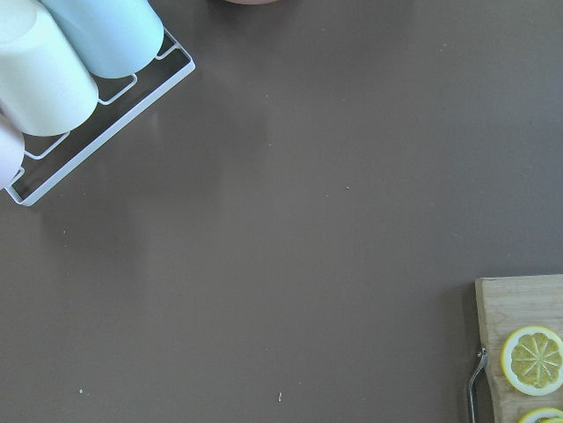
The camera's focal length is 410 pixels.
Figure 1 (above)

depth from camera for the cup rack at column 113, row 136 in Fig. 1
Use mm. 420 mm
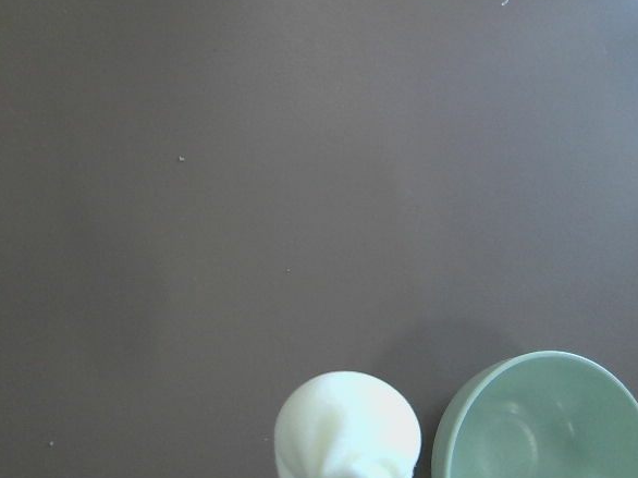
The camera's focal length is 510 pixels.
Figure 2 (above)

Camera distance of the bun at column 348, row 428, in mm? 120 mm
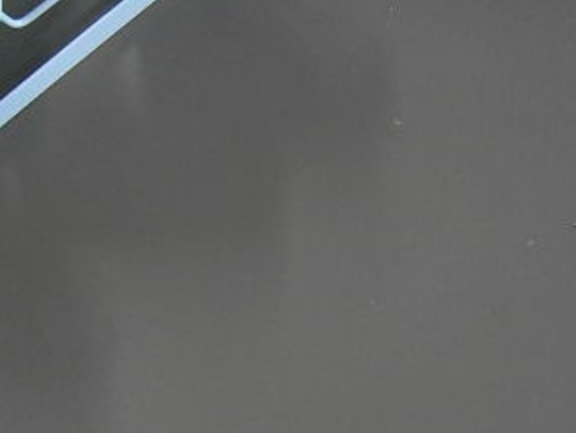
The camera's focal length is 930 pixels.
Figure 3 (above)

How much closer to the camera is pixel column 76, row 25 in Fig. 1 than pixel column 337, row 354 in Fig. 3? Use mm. 88 mm
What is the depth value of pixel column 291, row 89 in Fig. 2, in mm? 336 mm
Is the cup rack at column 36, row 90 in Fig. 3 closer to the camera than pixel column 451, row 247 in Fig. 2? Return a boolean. false
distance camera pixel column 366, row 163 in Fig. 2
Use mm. 339 mm
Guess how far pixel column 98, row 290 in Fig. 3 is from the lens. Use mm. 408 mm
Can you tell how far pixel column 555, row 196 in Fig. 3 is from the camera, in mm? 387 mm
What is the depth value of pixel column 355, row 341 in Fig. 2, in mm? 315 mm
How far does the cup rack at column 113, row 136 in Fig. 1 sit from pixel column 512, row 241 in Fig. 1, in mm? 409 mm
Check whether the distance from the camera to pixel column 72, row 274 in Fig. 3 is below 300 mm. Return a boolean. false
